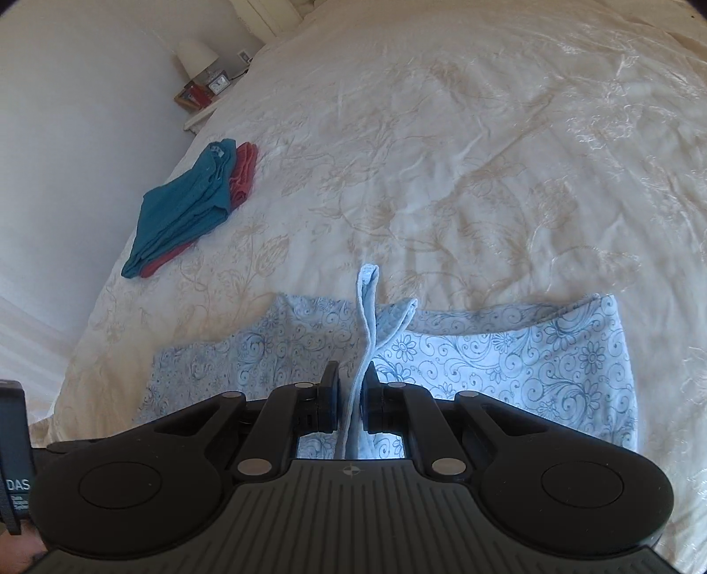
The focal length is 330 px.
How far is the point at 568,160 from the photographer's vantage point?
0.272 metres

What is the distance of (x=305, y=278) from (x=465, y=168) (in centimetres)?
22.0

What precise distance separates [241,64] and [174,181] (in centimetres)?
145.9

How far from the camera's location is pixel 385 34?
0.686 meters

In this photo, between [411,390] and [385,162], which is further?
[385,162]

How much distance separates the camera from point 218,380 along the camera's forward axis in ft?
1.184

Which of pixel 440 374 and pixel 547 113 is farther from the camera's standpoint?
pixel 547 113

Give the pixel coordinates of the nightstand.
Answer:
(206,113)

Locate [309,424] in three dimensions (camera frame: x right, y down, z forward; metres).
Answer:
(-0.013, 0.040, 0.097)

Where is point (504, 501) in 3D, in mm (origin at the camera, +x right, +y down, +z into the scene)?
(27, 36, 44)

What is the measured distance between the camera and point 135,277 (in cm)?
61.0

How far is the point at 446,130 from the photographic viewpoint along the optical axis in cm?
38.0

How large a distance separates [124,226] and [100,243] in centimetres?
16.2

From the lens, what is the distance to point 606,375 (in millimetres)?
176

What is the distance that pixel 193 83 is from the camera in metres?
1.375

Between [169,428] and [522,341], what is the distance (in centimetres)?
23.1

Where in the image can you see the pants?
[366,318]

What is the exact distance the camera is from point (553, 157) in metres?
0.283

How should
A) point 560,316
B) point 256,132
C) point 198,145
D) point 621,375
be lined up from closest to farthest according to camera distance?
point 621,375 → point 560,316 → point 256,132 → point 198,145
